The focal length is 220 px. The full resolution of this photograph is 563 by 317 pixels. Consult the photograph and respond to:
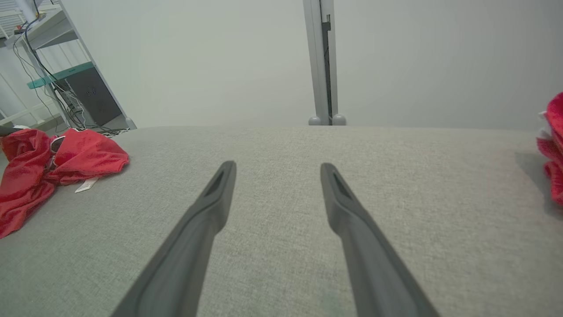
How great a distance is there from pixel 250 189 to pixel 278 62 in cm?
47.1

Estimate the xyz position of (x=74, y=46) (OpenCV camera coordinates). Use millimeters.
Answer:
(-2229, -1201, 2200)

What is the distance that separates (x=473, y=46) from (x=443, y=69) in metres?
0.066

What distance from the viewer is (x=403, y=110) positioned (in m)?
0.556

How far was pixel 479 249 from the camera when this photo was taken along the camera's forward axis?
142 millimetres

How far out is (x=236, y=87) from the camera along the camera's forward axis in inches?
27.71

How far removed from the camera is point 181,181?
279 millimetres

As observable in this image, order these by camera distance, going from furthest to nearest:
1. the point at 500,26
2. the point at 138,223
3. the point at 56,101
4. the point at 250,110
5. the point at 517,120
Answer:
the point at 56,101, the point at 250,110, the point at 517,120, the point at 500,26, the point at 138,223

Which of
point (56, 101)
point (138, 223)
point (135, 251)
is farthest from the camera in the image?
point (56, 101)

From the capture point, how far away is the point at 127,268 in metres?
0.186

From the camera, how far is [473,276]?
0.130m

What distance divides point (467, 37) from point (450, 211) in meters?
0.455

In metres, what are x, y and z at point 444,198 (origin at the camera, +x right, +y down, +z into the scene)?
(0.143, 0.036, 0.182)

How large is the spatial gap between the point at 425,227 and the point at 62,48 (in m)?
3.194

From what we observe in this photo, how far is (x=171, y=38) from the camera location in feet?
2.264

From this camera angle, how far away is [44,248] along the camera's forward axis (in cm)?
23.1

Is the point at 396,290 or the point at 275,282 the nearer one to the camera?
the point at 396,290

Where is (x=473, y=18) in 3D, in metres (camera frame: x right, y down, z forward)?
(0.380, -0.273, 0.399)

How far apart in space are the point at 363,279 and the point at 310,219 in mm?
131

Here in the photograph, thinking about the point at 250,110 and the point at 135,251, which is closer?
the point at 135,251

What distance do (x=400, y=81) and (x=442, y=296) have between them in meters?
0.516

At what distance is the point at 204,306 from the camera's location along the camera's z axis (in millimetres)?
148
